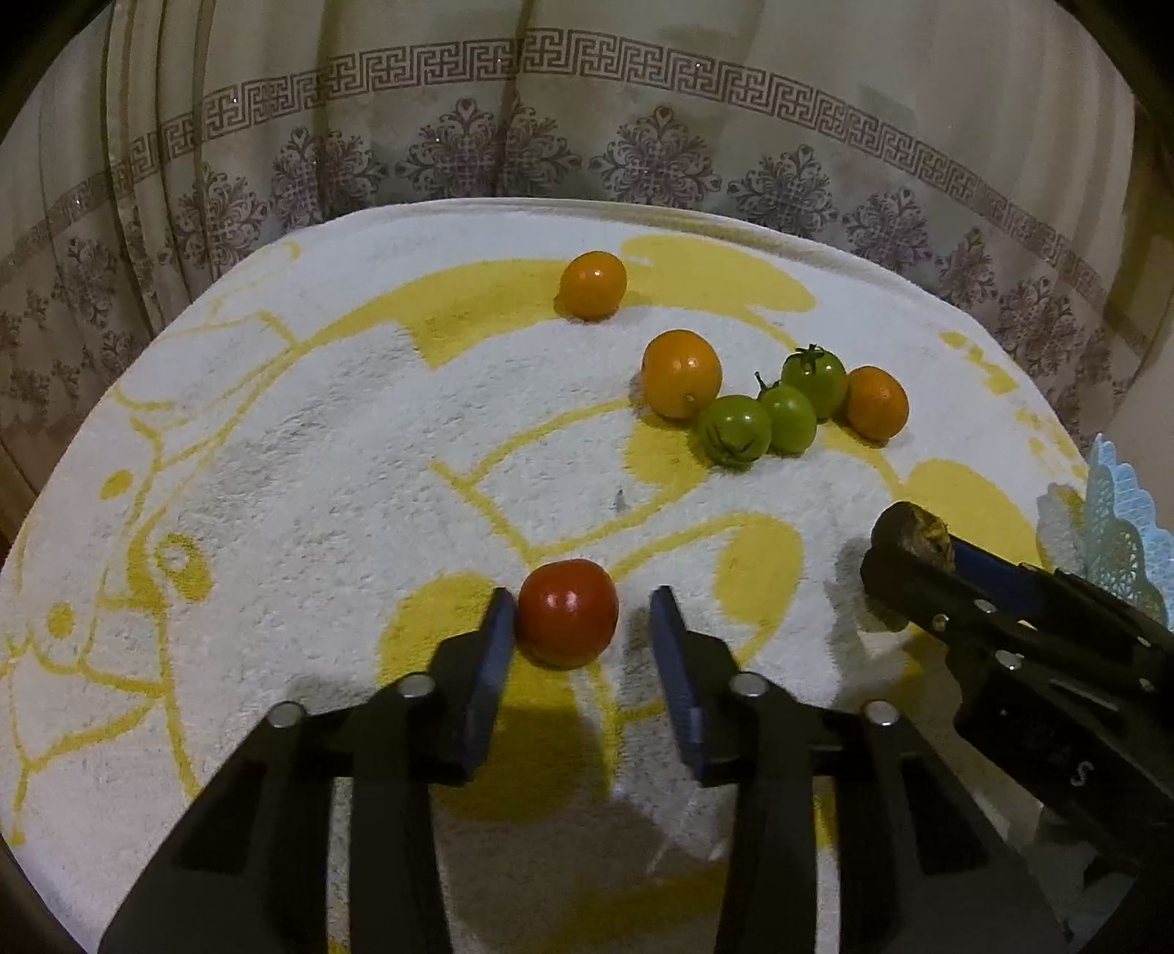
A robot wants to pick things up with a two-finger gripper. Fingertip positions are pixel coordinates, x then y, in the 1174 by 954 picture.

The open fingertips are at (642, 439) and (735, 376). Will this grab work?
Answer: Yes

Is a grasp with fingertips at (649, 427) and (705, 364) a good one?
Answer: Yes

